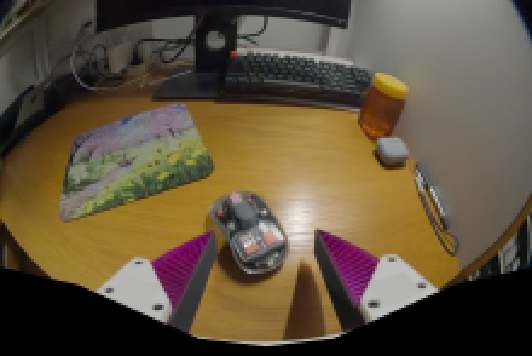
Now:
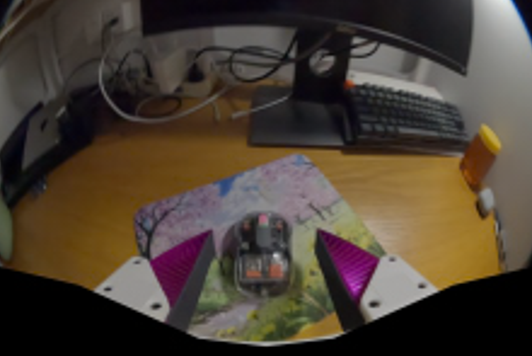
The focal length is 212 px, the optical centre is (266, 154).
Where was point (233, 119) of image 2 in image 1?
[150, 86]
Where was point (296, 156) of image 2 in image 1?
[177, 104]
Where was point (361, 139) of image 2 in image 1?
[228, 89]
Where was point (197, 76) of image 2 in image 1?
[136, 60]
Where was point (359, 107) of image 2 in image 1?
[231, 67]
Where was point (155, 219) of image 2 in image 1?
[84, 138]
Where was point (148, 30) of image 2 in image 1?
[99, 29]
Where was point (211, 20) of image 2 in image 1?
[128, 20]
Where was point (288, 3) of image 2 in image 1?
[168, 2]
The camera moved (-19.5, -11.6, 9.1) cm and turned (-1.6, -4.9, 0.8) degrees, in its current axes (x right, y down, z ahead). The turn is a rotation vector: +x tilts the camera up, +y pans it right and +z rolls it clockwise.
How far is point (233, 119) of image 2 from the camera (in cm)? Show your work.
Same point in image 1: (150, 86)
Lens distortion: too large to triangulate
Estimated depth: about 38.9 cm
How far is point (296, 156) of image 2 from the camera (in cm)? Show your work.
Same point in image 1: (177, 104)
Lens distortion: too large to triangulate
Estimated depth: about 32.1 cm
